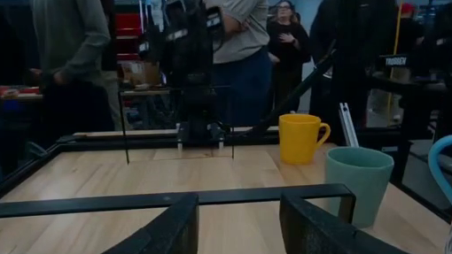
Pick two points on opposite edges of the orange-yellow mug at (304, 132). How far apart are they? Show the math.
Real size ≈ 11.4 cm
Opposite edges: (304, 114), (304, 164)
Size in the image = 164 - 114 = 50 px
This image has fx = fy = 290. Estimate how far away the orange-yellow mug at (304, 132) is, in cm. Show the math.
Depth = focal length · real size / size in the image = 290 · 11.4 / 50 = 66.1 cm
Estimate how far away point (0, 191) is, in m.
0.515
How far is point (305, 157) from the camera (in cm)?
63.2
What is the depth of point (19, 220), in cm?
43.8
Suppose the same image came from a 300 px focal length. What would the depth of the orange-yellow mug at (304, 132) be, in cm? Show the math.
Depth = focal length · real size / size in the image = 300 · 11.4 / 50 = 68.4 cm
